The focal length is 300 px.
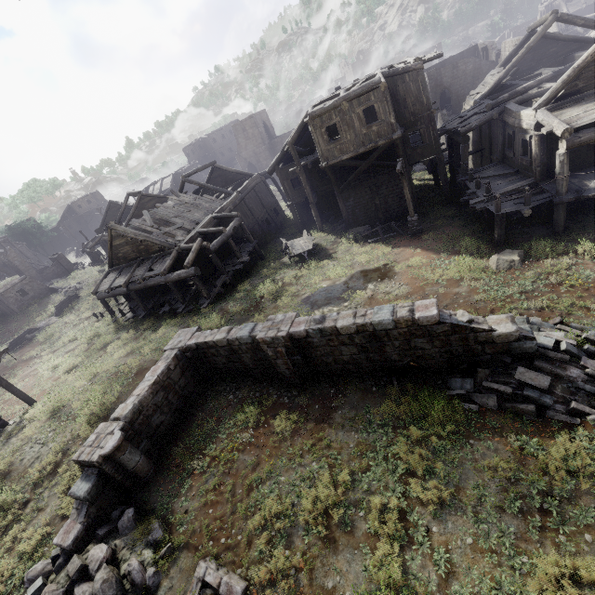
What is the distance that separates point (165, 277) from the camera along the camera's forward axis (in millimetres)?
20109

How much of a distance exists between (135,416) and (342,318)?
26.2ft

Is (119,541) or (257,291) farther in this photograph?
(257,291)

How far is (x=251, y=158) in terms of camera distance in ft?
163

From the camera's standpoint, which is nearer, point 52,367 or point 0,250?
point 52,367

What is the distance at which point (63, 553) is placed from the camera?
27.5 feet

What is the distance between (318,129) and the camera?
18484 millimetres

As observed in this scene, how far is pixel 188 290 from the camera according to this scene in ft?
75.1

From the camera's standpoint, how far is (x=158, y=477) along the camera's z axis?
32.8 ft

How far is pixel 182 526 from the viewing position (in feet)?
27.1

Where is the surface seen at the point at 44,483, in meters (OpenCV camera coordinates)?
(-9.72, 7.15, 11.41)

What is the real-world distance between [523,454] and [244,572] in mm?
7017

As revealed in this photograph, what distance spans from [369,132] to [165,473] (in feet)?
65.1

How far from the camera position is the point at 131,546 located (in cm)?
809

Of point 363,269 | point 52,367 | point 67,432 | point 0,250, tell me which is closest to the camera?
point 67,432

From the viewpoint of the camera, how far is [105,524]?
893 centimetres

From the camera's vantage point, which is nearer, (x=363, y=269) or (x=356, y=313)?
(x=356, y=313)

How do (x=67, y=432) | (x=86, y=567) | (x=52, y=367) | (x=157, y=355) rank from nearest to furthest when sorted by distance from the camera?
1. (x=86, y=567)
2. (x=67, y=432)
3. (x=157, y=355)
4. (x=52, y=367)

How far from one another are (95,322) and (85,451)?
66.2 feet

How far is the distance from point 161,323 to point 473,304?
1822cm

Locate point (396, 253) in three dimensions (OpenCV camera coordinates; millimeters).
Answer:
(5980, -2667, 17969)

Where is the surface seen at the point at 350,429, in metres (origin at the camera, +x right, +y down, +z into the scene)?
(1.60, 4.04, 9.07)

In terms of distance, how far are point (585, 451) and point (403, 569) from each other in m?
4.62
